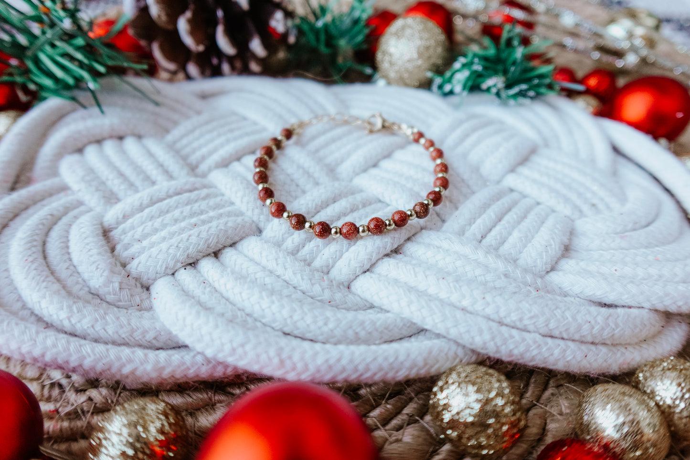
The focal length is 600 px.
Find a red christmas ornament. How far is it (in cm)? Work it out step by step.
Pixel: (118, 37)
Opposite edges: (93, 23), (148, 54)
Size in the image = √((148 − 93)² + (54 − 23)²) = 63 px
Actual size ≈ 2.9 cm
Depth = focal length × actual size ÷ size in the image = 600 × 2.9 ÷ 63 = 27.6 cm
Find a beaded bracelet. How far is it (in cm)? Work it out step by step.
Pixel: (351, 226)
Opposite edges: (254, 181), (446, 178)
Size in the image = √((446 − 254)² + (181 − 178)²) = 192 px
Actual size ≈ 6.2 cm
Depth = focal length × actual size ÷ size in the image = 600 × 6.2 ÷ 192 = 19.4 cm
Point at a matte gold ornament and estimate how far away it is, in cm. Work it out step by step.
Pixel: (140, 432)
Opposite edges: (90, 439), (186, 427)
Size in the image = √((186 − 90)² + (439 − 427)²) = 97 px
Actual size ≈ 2.4 cm
Depth = focal length × actual size ÷ size in the image = 600 × 2.4 ÷ 97 = 14.8 cm
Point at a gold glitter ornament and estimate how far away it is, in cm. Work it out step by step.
Pixel: (477, 410)
Opposite edges: (440, 379), (514, 441)
Size in the image = √((514 − 440)² + (441 − 379)²) = 97 px
Actual size ≈ 2.6 cm
Depth = focal length × actual size ÷ size in the image = 600 × 2.6 ÷ 97 = 16.1 cm
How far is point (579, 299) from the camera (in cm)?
17.7
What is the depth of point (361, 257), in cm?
17.8
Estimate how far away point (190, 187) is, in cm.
19.6
